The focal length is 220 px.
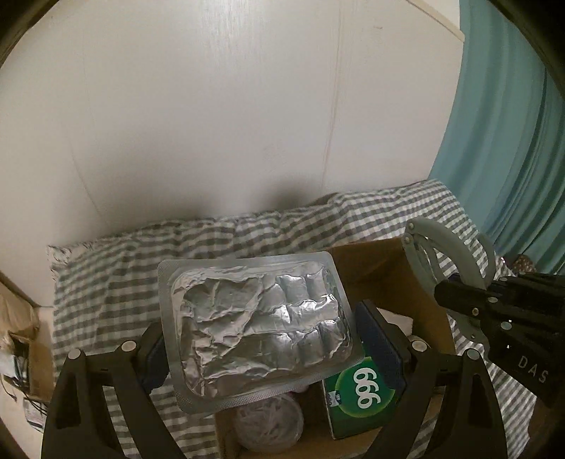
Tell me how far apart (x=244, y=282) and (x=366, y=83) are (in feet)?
1.05

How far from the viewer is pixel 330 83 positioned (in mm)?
231

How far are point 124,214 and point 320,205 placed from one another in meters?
0.34

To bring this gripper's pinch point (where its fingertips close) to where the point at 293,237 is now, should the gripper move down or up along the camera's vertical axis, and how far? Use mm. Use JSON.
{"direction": "up", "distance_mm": 37}

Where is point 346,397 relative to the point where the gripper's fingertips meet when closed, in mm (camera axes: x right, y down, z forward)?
(61, 100, 11)

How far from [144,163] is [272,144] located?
178 millimetres

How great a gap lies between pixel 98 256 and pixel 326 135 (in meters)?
0.39

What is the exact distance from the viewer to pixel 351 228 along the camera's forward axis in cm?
33.6

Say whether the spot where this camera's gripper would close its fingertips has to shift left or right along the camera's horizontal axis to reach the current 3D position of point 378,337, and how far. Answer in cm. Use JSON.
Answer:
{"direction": "right", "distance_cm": 4.7}

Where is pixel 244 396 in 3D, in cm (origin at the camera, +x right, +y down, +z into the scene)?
(-1.4, 7.1, 7.9)

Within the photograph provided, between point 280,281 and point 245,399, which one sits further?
point 280,281

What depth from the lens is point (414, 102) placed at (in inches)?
10.67

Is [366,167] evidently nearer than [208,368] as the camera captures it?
No

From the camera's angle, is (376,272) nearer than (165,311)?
No

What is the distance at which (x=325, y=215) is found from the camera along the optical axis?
0.35m

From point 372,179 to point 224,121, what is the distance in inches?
11.57

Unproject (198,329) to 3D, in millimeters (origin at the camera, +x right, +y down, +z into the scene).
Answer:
(-34, 40, 86)

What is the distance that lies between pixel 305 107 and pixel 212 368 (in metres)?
0.30

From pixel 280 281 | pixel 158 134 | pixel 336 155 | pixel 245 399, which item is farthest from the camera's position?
pixel 336 155

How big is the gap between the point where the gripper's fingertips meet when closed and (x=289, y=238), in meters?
0.21

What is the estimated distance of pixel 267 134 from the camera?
0.884 ft

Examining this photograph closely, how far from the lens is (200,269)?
101 millimetres

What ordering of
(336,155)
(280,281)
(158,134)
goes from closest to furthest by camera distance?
(280,281), (158,134), (336,155)

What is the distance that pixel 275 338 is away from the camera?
9.5 centimetres

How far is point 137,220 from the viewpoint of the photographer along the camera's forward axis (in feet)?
0.97

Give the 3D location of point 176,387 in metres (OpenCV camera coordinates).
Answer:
(-0.044, 0.066, 0.072)

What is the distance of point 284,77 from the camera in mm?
214
